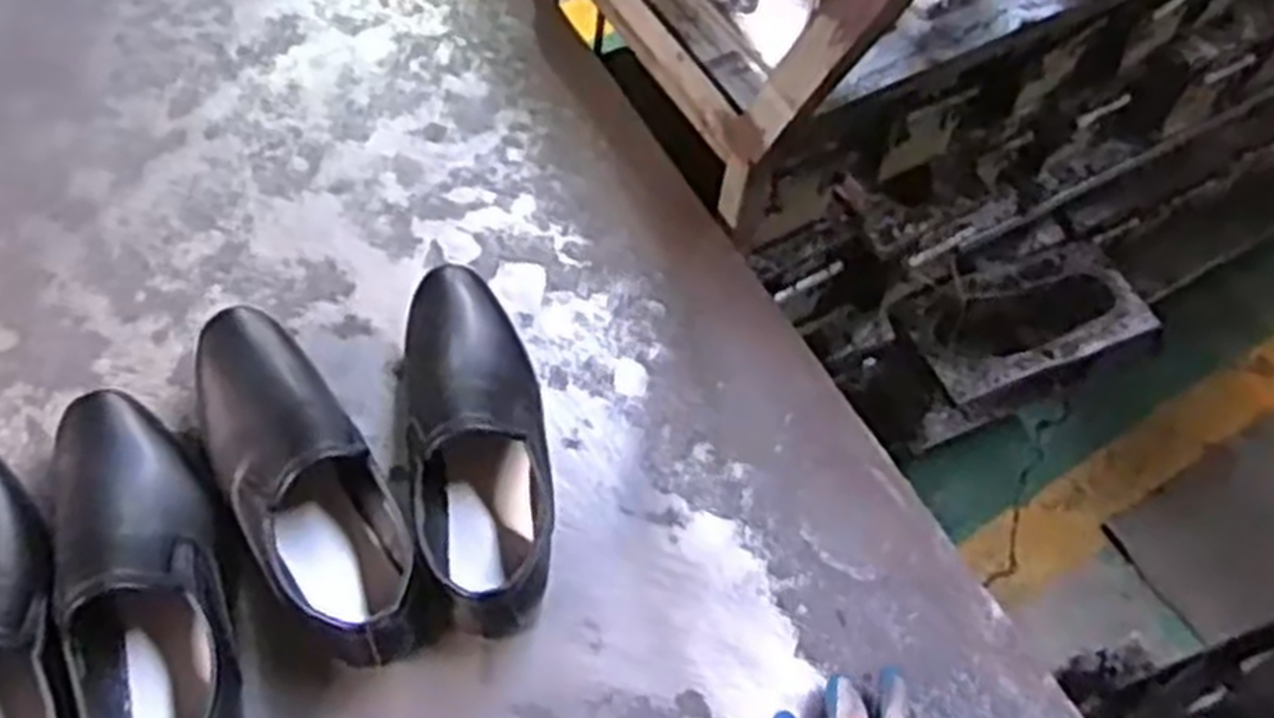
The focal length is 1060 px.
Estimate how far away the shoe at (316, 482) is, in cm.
75.3
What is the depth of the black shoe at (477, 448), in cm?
77.7
